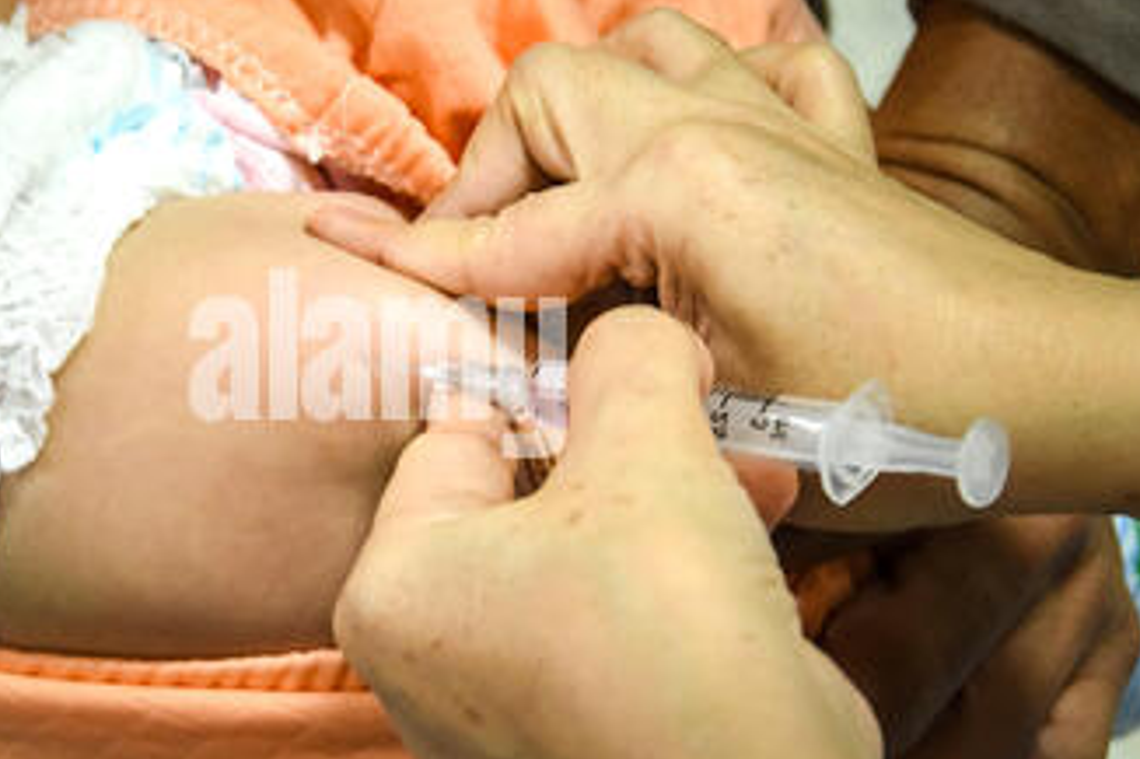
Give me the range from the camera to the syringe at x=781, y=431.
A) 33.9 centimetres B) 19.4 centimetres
A) 33.9 centimetres
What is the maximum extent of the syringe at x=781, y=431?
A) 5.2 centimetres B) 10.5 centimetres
B) 10.5 centimetres
